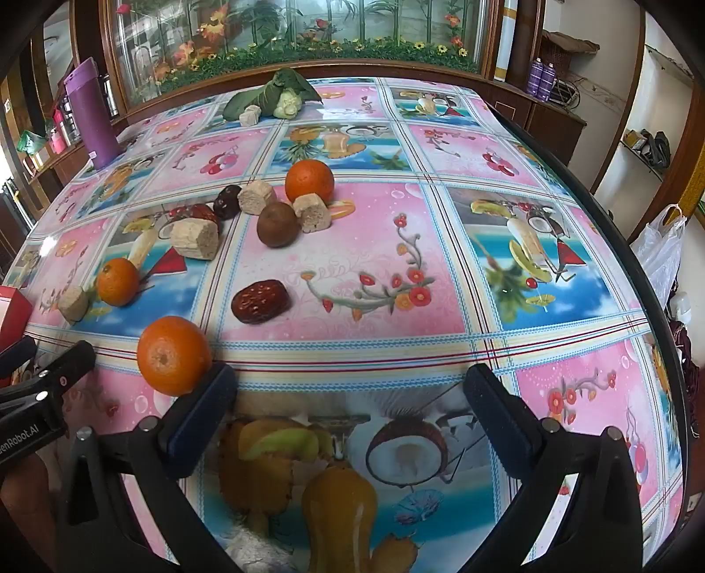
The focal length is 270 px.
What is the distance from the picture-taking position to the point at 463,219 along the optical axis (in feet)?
0.571

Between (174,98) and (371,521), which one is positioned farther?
(174,98)

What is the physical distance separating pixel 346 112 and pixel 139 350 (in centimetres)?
35.2

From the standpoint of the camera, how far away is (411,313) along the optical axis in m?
0.131

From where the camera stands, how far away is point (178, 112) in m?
0.360

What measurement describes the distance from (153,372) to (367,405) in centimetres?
9.0

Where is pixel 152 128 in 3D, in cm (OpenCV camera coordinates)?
(-38.1, -31.3, 34.7)

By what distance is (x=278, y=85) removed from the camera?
255mm

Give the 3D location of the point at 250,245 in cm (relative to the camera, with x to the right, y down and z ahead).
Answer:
(-6.0, -2.8, 15.7)

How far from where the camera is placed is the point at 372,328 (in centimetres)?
12.6

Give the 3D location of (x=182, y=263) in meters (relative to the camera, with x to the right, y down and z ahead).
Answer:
(-0.107, -0.018, 0.150)

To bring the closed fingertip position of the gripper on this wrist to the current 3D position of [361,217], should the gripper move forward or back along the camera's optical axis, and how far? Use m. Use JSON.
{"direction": "forward", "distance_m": 0.043}

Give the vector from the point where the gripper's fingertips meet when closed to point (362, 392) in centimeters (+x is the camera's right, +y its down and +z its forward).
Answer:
(0.4, 0.6, -2.1)

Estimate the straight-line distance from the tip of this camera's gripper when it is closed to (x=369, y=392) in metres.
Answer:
0.023

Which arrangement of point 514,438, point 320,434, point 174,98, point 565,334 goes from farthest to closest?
point 174,98 > point 565,334 > point 320,434 > point 514,438

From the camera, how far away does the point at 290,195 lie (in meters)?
0.161

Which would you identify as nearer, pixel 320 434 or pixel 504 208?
pixel 320 434

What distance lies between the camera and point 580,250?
0.163 meters

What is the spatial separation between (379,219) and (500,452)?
0.147 metres

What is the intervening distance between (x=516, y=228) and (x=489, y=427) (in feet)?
0.507

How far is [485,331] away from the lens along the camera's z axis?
0.124 m

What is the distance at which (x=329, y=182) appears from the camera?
0.544 feet

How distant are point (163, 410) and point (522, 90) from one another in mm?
1584

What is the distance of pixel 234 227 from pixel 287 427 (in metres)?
0.130

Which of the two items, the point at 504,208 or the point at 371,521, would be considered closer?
the point at 371,521

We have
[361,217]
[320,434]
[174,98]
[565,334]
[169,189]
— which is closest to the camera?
[320,434]

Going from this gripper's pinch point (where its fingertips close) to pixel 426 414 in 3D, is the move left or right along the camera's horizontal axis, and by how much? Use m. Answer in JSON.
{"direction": "right", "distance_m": 0.031}
